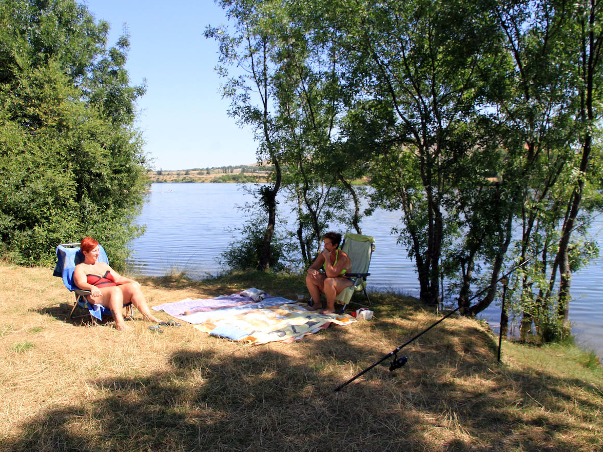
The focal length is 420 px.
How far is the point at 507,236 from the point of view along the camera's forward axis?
550cm

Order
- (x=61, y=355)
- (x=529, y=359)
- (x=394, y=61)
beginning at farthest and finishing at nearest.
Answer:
(x=394, y=61) → (x=529, y=359) → (x=61, y=355)

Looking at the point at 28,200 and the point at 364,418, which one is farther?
the point at 28,200

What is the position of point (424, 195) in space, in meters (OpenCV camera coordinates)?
(2.03, -0.51, 6.94)

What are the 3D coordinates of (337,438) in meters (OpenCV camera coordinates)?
(0.21, 1.26, 2.50)

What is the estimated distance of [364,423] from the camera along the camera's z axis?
2.65 m

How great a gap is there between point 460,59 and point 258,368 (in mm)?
4559

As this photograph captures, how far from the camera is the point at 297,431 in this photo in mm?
2555

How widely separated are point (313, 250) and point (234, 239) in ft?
20.3

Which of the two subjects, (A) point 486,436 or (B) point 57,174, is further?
(B) point 57,174

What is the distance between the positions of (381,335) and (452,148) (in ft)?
9.53

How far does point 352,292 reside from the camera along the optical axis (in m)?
5.04

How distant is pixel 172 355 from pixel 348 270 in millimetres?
2388

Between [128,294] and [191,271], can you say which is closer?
[128,294]

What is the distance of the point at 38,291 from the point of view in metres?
5.75

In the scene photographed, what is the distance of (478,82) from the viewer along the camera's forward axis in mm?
5638

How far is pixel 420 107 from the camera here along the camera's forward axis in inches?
233

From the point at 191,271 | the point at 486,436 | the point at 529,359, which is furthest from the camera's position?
the point at 191,271

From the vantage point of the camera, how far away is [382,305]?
5647 millimetres

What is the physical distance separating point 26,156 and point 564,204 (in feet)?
31.6

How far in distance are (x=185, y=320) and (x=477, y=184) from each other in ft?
13.1

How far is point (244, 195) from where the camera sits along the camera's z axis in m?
9.76

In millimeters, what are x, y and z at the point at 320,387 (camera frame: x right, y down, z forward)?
(140, 1187, 3094)
